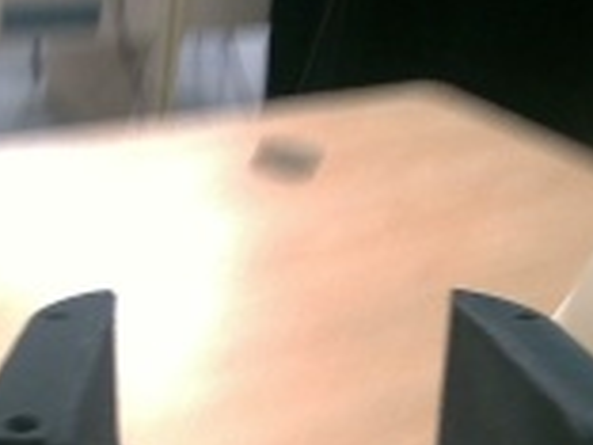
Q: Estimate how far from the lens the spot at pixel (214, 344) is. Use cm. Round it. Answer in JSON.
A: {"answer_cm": 39}
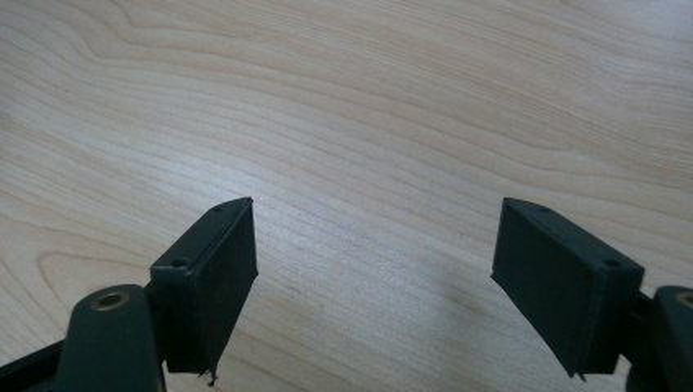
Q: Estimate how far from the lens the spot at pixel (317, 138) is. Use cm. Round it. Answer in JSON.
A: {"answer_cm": 15}
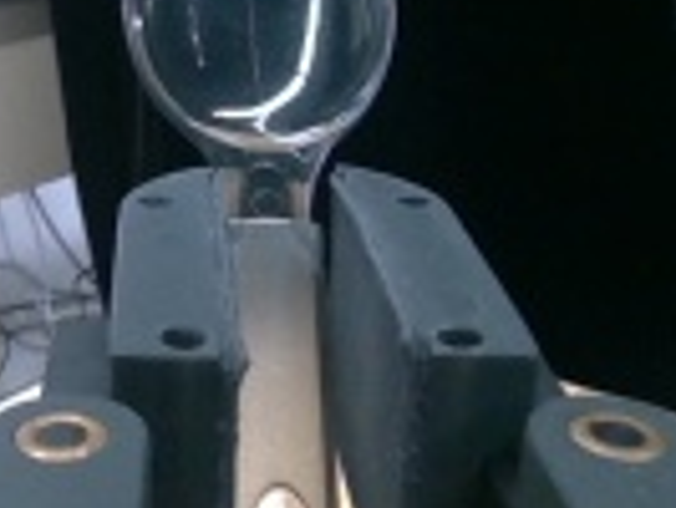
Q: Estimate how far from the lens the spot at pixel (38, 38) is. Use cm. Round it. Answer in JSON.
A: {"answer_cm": 179}
